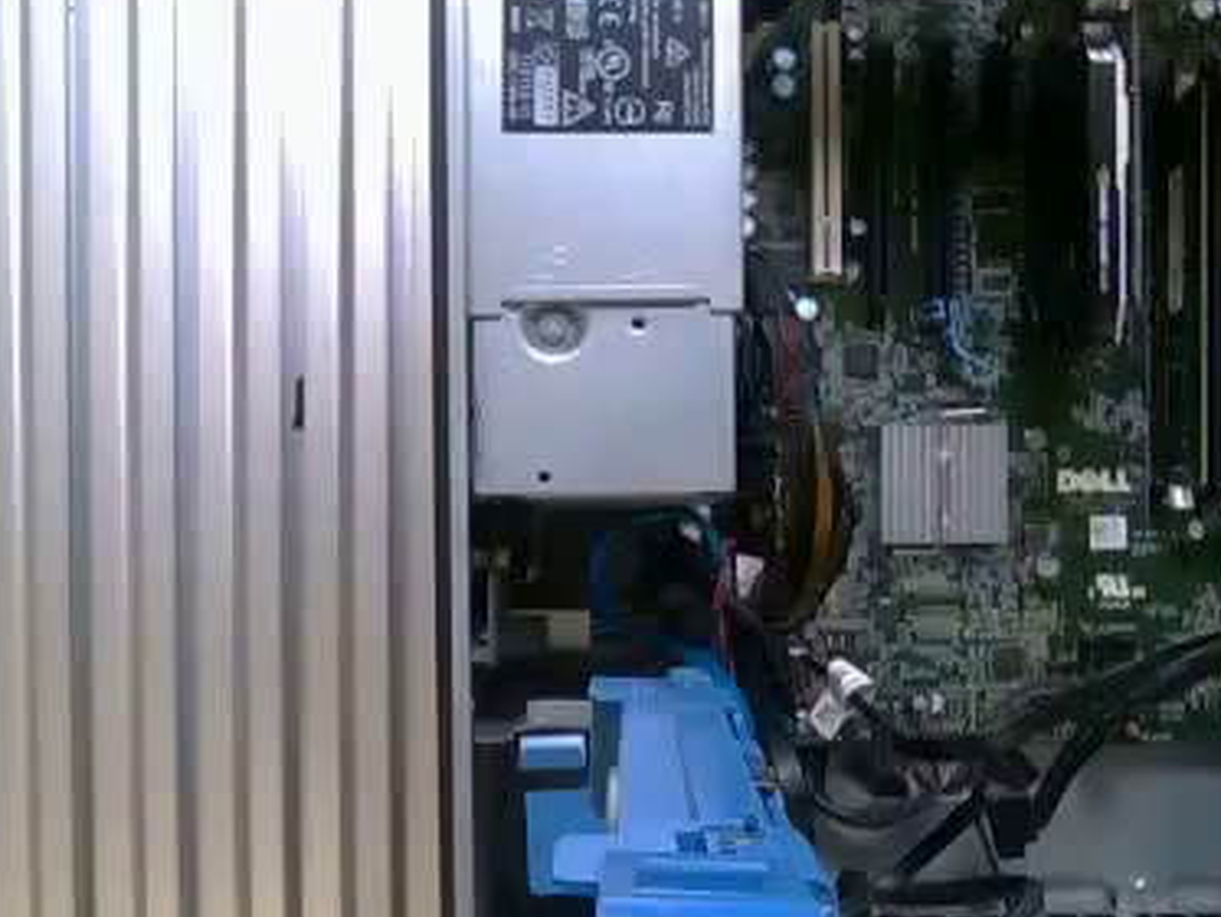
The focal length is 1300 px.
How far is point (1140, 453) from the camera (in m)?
0.450
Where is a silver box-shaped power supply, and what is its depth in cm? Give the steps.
Position in the image: (597, 40)
Opposite edges: (463, 150), (738, 144)
Span in the image = √((738 − 463)² + (150 − 144)²) = 275 px
Actual span ≈ 6.5 cm
Distance = focal length × actual span / span in the image = 1300 × 6.5 / 275 = 30.7 cm
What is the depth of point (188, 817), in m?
0.478
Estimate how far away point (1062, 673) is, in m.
0.455
